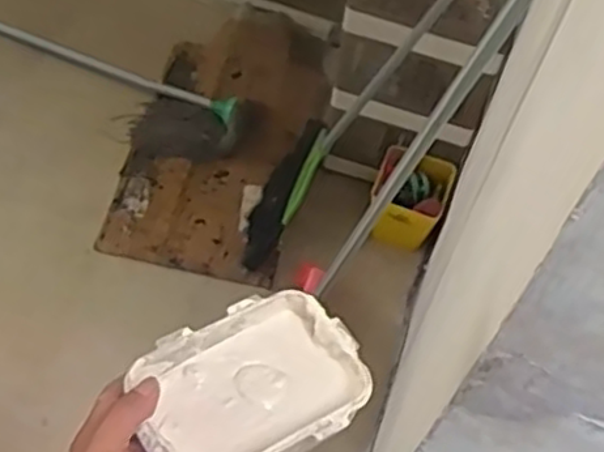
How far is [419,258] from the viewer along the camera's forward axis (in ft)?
5.782

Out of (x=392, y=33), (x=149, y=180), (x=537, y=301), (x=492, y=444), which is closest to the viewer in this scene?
(x=537, y=301)

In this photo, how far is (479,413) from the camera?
66.1 centimetres

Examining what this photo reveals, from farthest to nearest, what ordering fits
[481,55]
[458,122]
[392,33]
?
[458,122], [392,33], [481,55]

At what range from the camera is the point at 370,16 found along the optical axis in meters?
1.505

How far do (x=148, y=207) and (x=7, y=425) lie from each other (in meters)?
0.530

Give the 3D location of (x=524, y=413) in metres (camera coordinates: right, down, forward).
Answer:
(0.172, 0.145, 0.641)

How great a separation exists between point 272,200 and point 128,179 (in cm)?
33.0

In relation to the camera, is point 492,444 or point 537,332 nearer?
point 537,332

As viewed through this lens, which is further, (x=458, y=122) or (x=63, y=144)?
(x=63, y=144)

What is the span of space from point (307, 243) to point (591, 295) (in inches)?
51.98

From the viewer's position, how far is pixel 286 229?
1787mm

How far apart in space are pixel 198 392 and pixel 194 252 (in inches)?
49.01

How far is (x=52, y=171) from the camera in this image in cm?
188.0

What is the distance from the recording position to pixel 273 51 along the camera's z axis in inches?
80.95

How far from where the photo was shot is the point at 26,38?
222.7 cm

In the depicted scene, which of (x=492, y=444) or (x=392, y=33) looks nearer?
(x=492, y=444)

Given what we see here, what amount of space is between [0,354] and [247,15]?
40.97 inches

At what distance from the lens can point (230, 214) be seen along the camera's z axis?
1.811 m

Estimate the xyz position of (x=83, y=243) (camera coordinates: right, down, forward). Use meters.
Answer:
(-0.471, 0.038, 1.806)

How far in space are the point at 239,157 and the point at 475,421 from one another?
1.287 m

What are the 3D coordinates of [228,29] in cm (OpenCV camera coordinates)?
(-18.1, -48.2, 206.1)

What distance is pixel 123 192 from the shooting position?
72.74 inches
